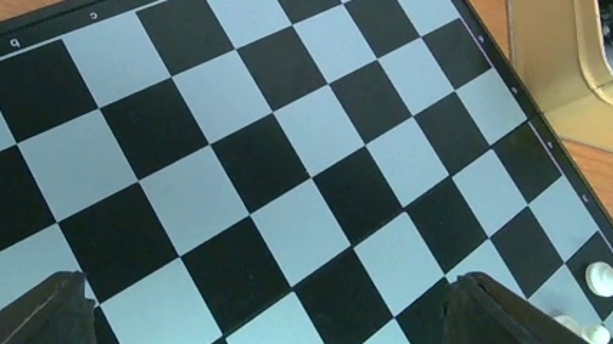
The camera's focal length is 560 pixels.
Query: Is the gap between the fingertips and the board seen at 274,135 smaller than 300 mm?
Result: yes
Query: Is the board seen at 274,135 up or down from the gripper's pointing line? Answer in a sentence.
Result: Shift down.
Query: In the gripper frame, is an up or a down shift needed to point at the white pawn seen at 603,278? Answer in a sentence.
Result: The gripper should go down.
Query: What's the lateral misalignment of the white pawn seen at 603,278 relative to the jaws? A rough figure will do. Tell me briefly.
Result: Probably 156 mm right.
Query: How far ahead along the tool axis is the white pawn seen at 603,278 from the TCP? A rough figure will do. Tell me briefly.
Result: Close to 132 mm.
